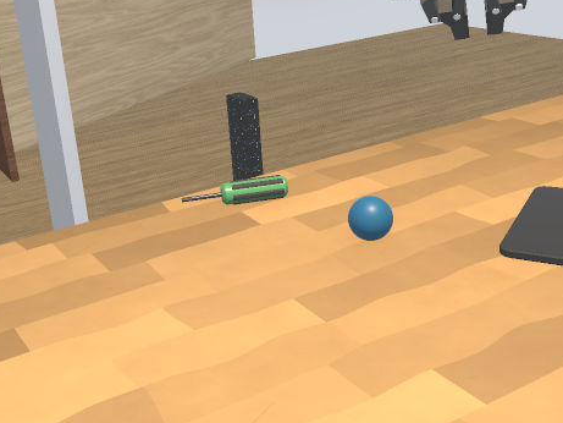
Question: Compare the phone at 561,228 with the screwdriver at 249,191: which one is closer to the camera? Format: JSON
Answer: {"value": "phone"}

Question: quick q: point 461,223 farther from cam than point 183,341? Format: JSON
Answer: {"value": true}

Question: Distance of the ball at 370,218 from the lens? In millimeters, please. Format: JSON
Answer: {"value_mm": 696}

Question: I want to know how far point 366,212 is from the camera. In millimeters, please. Format: JSON
Answer: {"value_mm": 698}

Question: Which is farther away in this picture, point 393,199 or point 271,257? Format: JSON
Answer: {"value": "point 393,199"}

Question: please estimate depth for point 512,187
In millimeters, please. Format: JSON
Answer: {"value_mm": 819}

Question: Looking at this photo, what's the depth of point 552,259? In millimeters, please. Format: JSON
Answer: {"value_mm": 655}

Question: Can you estimate how far the phone at 561,228 is from the ball at 370,218? In millimeters, please. Format: JSON
Answer: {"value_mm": 164}

